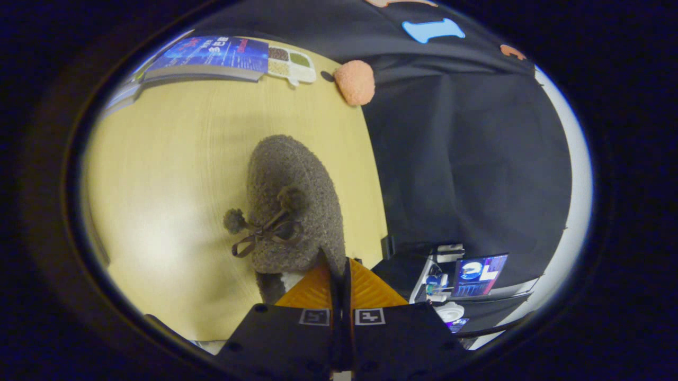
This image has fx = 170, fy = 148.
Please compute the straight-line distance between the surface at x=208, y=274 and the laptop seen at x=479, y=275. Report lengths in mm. 1048 mm
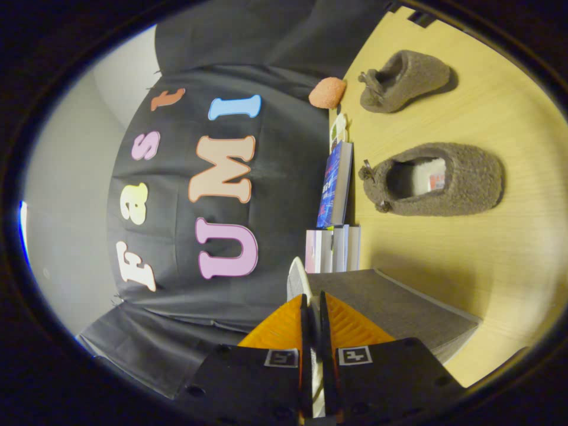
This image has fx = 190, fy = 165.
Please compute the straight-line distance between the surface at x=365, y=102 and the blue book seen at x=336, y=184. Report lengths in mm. 250 mm
